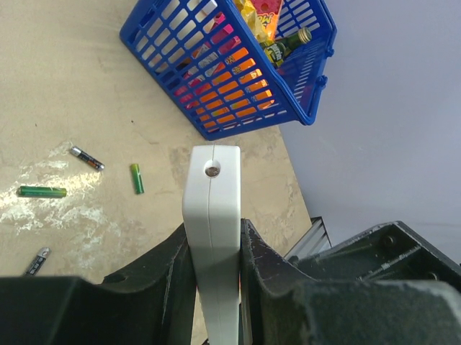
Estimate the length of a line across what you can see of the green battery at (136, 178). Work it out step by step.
Actual size ≈ 4.3 cm
Endpoints: (134, 164), (140, 194)
Size in the image = √((140 - 134)² + (194 - 164)²) = 31 px
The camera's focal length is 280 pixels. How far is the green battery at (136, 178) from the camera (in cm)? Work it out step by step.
Depth = focal length · actual size / size in the image = 280 · 4.3 / 31 = 38.8 cm
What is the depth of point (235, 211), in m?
0.09
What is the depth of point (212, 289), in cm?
12.9
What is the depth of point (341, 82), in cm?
67.2
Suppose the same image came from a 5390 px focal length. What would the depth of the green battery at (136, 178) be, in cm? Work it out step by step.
Depth = focal length · actual size / size in the image = 5390 · 4.3 / 31 = 747.6 cm
